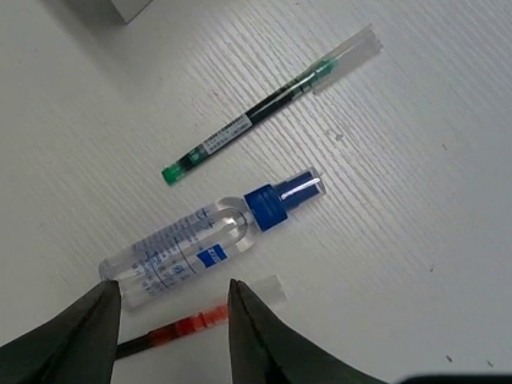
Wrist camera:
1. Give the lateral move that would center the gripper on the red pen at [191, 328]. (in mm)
5 millimetres to the right
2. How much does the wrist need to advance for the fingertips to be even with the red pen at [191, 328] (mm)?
about 55 millimetres
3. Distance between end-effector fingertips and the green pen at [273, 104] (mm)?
about 160 millimetres
